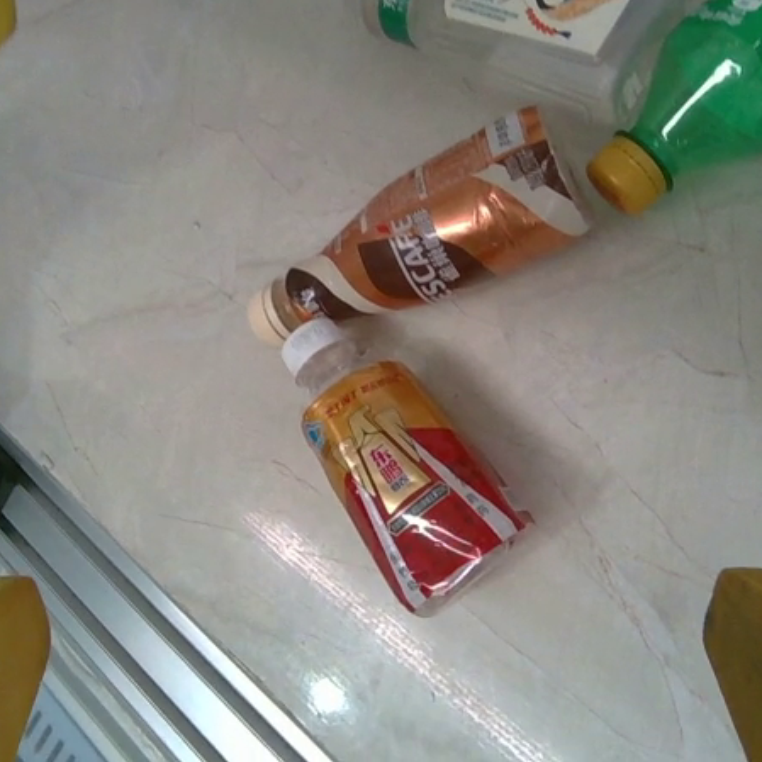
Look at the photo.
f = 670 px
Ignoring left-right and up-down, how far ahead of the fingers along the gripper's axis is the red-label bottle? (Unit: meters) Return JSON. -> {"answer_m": 0.138}
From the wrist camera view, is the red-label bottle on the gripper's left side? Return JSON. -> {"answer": false}
